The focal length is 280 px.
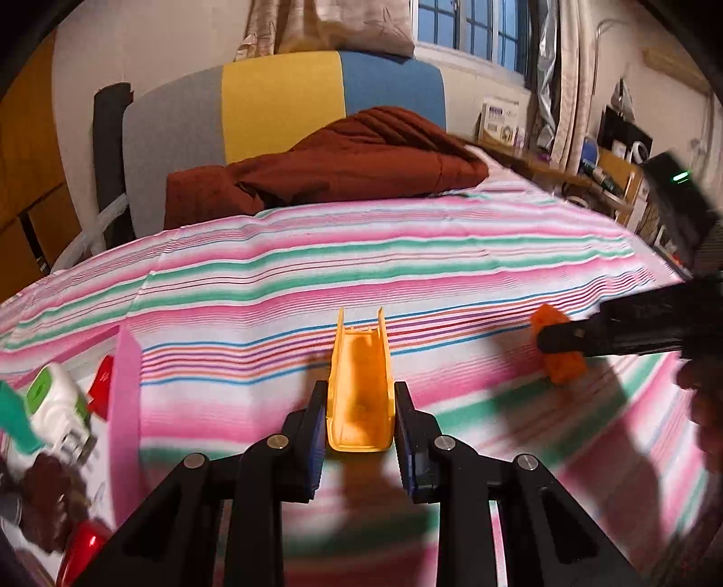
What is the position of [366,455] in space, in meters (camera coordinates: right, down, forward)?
(0.004, 0.066, 0.120)

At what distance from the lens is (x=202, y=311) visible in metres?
0.192

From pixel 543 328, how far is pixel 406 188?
272 mm

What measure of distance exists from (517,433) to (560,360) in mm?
59

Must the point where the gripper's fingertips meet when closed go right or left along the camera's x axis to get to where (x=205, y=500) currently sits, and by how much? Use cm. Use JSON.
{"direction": "left", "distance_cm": 3.9}

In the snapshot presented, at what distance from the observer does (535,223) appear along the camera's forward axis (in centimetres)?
34.9

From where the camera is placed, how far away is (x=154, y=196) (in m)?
0.647

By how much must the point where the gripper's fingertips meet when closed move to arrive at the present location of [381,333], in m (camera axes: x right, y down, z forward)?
(0.012, -0.026, 0.006)

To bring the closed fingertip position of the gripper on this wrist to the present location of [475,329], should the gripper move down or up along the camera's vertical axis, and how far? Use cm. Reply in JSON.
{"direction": "up", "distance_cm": 2.5}

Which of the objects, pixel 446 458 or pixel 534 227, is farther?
pixel 534 227

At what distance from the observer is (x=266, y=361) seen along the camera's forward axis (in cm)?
16.5

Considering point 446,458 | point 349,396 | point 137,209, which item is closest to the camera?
point 446,458

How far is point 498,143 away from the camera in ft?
2.960

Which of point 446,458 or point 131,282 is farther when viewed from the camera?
point 131,282

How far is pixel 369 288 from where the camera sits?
214mm

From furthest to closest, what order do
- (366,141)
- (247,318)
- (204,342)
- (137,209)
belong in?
(137,209)
(366,141)
(247,318)
(204,342)

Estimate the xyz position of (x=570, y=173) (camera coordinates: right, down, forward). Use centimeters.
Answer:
(97.3, -65.5, 86.5)

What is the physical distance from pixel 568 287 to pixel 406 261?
18.5 cm

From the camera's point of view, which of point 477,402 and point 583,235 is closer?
point 477,402

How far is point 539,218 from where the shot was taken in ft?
1.208

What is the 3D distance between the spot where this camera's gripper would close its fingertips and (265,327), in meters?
0.089

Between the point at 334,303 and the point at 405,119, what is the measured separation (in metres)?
0.436

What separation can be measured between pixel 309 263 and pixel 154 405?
166 mm

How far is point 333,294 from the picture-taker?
0.678 feet

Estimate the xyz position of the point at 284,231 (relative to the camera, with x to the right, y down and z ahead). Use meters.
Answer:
(-0.079, -0.090, 0.280)

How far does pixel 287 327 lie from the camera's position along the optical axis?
0.598 feet

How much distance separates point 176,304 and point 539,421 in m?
0.276
